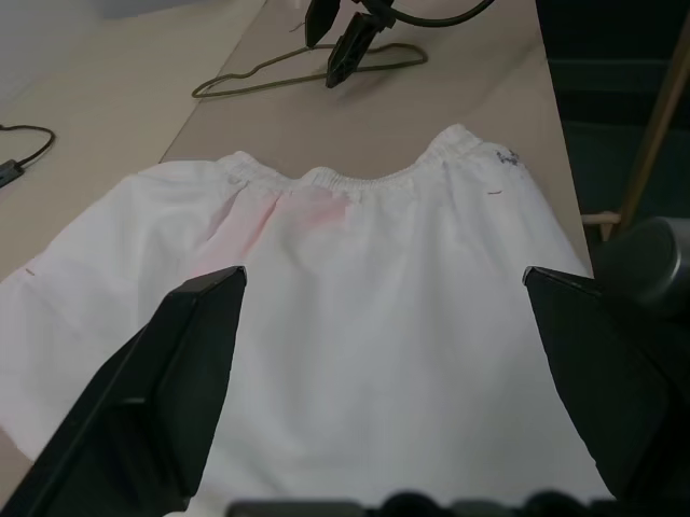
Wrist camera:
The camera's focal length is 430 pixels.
Query: How far is the surface at (x=483, y=318) located from the surface at (x=424, y=210)?
Result: 92 millimetres.
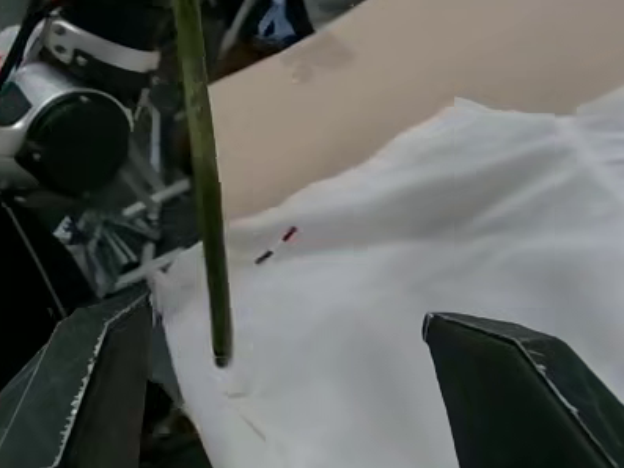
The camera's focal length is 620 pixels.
Query: How far is the surface at (x=33, y=385) located from the surface at (x=588, y=149)?
Result: 331 millimetres.
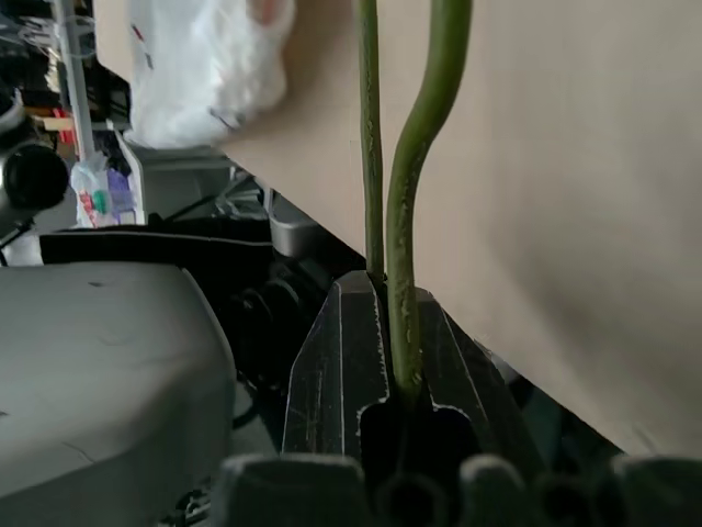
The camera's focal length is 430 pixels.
Query: How far is the surface at (x=180, y=435) located from the surface at (x=139, y=115)?
Result: 271 millimetres.
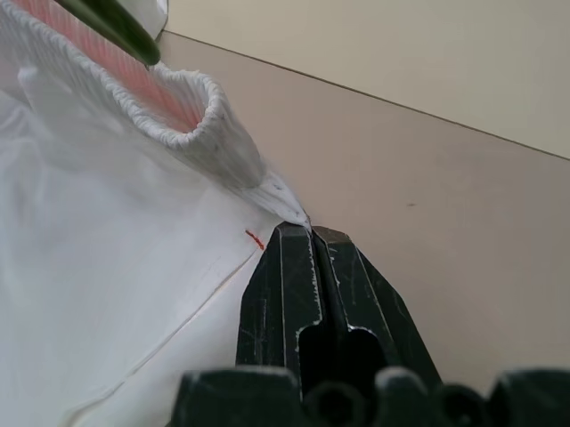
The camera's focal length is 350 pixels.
Query: How far is the surface at (x=380, y=281) located from the surface at (x=290, y=76)?
Result: 254 millimetres.
